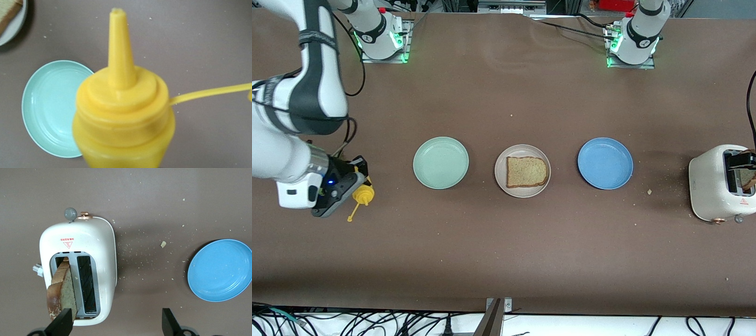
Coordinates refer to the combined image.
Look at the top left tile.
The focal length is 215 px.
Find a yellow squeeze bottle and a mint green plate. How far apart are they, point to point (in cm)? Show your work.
Yellow squeeze bottle: at (123, 114), depth ≈ 9.0 cm
Mint green plate: at (49, 109), depth ≈ 46.1 cm
Difference in the image plane ≈ 20.2 cm
Depth difference = 46.1 - 9.0 = 37.1 cm
Distance = sqrt(difference in the image plane^2 + depth difference^2) = sqrt(20.2^2 + 37.1^2) = 42.2 cm
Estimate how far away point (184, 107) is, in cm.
40.8
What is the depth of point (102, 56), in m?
0.439
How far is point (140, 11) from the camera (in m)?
0.419
